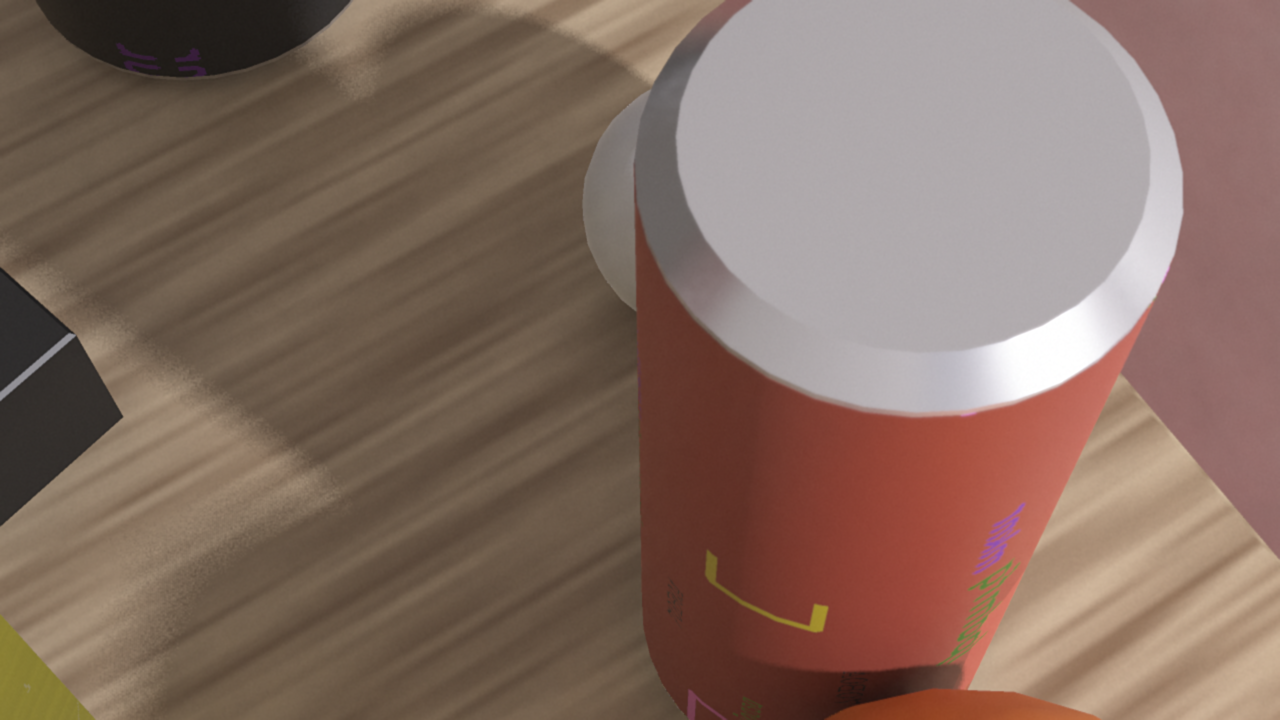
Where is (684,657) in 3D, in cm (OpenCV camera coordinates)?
(0.6, 4.1, 26.6)

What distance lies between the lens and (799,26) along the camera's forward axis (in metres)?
0.188

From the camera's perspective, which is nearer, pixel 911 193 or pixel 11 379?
pixel 911 193

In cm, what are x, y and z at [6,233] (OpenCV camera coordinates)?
(-11.1, -2.2, 33.4)

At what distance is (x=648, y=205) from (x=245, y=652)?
0.477ft

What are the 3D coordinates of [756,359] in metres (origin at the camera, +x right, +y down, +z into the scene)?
(0.011, 0.000, 0.176)

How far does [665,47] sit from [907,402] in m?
0.190

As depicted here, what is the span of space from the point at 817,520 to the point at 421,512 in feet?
0.404

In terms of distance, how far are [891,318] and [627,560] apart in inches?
5.49

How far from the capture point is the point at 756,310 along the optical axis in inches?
6.88

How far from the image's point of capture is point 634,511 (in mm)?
310

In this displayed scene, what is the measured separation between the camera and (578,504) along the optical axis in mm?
310

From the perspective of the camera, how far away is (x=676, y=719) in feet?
0.964

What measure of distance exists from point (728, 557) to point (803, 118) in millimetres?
59

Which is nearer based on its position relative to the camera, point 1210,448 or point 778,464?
point 778,464

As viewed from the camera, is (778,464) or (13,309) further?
(13,309)

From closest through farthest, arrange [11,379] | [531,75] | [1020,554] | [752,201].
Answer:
[752,201] → [1020,554] → [11,379] → [531,75]

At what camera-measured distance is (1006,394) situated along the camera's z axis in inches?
6.84

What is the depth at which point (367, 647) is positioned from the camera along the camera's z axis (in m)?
0.299

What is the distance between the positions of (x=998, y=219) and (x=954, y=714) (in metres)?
0.075

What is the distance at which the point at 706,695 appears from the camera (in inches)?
10.67

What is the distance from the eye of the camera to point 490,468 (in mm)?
313

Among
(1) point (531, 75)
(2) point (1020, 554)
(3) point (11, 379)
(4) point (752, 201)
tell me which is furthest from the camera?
(1) point (531, 75)
